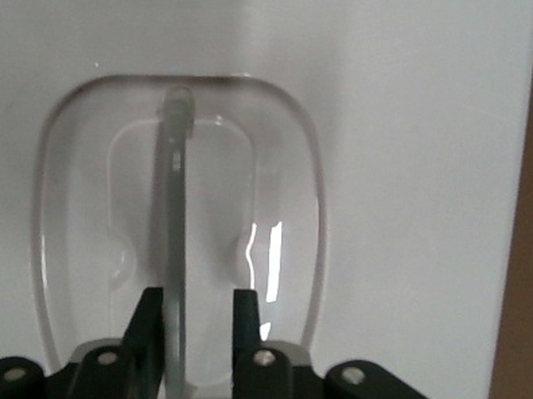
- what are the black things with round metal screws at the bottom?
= the gripper's fingers
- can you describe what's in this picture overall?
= a black two-fingered gripper reaches in from the bottom over a pale, shiny surface. there's a rounded outline on the surface with a long grey bar running up through it, and a strip of brown shows along the right side.
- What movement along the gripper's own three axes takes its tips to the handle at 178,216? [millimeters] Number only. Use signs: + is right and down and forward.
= (-7, -38, 6)
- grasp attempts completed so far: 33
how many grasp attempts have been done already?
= 33 grasp attempts have been completed so far.
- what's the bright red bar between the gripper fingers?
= the bar there is actually grey, not red.
